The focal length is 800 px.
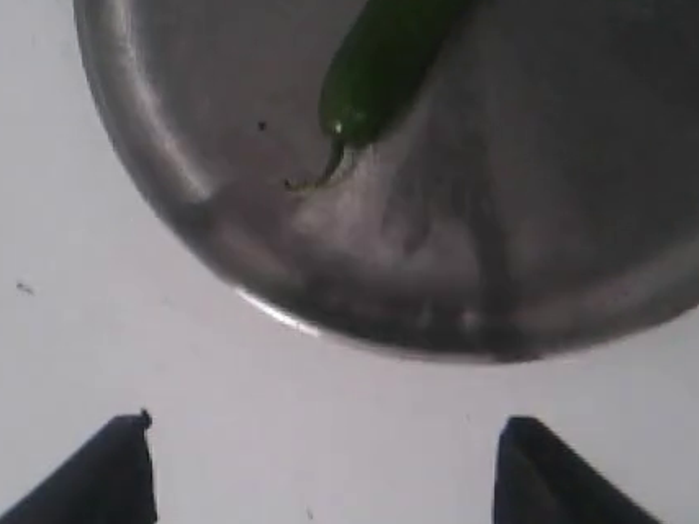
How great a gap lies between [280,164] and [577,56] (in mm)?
100

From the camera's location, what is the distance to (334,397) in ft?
0.854

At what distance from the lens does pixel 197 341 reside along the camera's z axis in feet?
0.886

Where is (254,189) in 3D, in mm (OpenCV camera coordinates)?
(-32, -25, 271)

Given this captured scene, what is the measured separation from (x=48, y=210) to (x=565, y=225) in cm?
17.7

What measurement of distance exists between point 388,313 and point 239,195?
0.212ft

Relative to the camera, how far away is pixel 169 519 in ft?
0.875

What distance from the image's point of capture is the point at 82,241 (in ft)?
0.922

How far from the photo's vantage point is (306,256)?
266mm

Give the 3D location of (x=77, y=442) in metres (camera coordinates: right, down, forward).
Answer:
(-0.093, 0.062, 0.275)

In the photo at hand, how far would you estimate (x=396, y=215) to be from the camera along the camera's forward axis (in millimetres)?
262

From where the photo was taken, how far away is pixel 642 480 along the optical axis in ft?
0.798

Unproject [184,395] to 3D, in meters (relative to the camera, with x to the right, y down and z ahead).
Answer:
(-0.056, 0.045, 0.269)

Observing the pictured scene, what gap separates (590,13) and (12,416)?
0.771 feet

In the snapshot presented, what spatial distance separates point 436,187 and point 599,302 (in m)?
0.061

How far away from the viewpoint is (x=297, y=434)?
26.1cm

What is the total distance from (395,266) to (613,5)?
105mm

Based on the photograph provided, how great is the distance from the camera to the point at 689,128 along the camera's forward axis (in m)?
0.248
